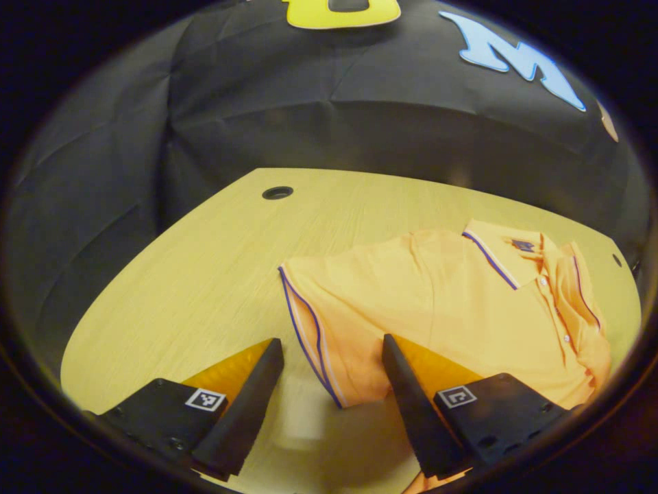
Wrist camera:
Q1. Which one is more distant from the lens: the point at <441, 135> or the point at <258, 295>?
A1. point at <441, 135>

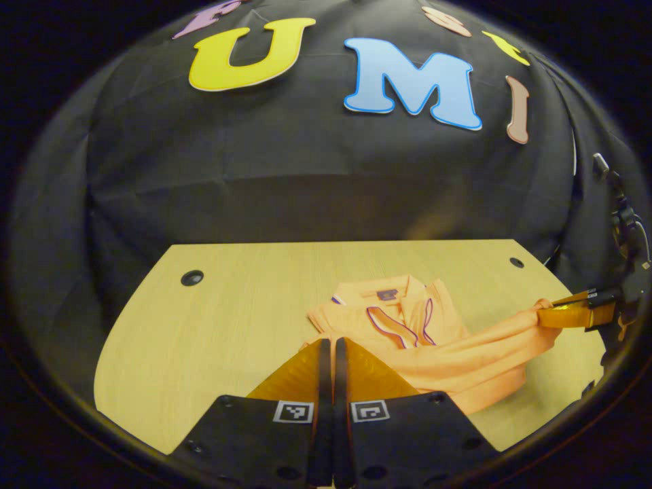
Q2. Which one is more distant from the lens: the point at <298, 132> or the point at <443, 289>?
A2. point at <298, 132>

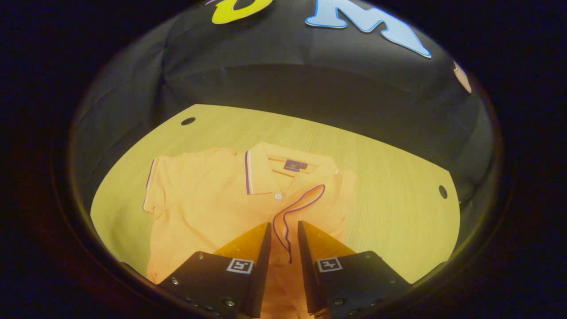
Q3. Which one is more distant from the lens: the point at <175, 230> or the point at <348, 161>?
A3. point at <348, 161>

